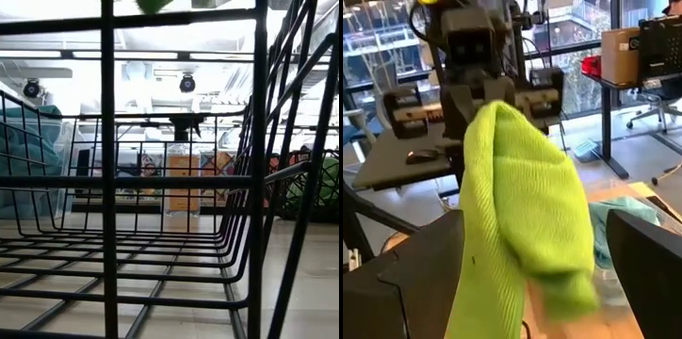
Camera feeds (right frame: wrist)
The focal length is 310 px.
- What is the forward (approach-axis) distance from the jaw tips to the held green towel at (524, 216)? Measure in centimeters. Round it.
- around 4 centimeters
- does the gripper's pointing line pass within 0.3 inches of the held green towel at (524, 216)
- no
